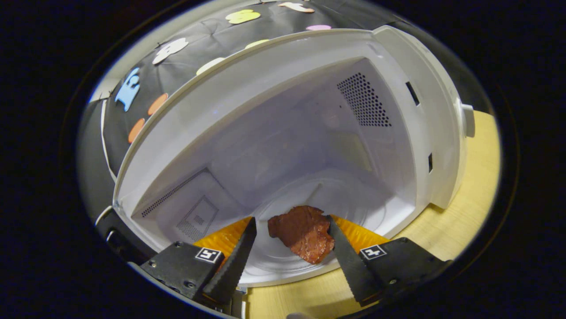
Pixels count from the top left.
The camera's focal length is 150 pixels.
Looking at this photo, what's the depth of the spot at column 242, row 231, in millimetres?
104 mm
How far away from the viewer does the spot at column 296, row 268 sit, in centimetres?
13.1 cm
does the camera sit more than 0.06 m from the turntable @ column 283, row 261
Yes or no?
yes
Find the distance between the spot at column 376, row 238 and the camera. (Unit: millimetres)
77 mm
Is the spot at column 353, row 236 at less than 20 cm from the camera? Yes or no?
yes
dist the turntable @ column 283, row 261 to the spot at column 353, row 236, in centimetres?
12.4 cm
